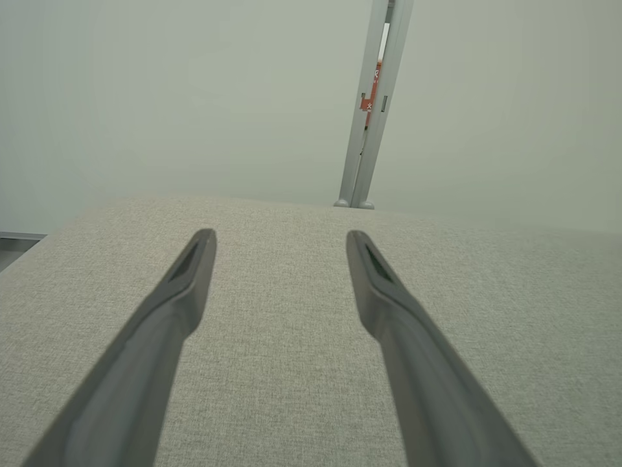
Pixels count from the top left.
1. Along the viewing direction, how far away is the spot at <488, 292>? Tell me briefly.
It's 0.346 m away.
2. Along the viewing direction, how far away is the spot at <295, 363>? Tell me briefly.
It's 0.243 m away.
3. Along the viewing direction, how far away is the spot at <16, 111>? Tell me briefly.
It's 0.628 m away.
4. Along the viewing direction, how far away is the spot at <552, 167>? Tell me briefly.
It's 0.830 m away.
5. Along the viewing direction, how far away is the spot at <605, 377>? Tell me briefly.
It's 0.275 m away.
